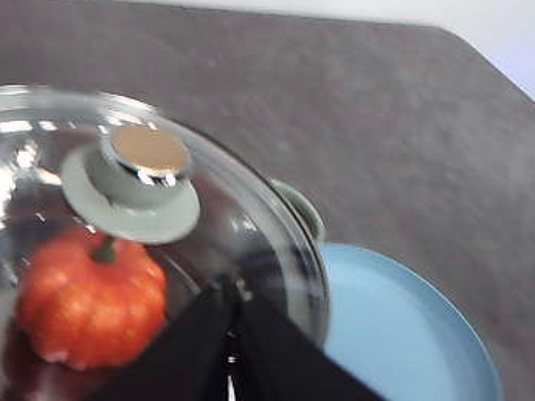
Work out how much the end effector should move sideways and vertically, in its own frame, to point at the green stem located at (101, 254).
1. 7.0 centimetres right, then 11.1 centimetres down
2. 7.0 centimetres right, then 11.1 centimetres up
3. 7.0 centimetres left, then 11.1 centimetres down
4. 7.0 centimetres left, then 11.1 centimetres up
3
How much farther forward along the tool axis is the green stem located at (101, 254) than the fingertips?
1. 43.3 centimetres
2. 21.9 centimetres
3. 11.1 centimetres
2
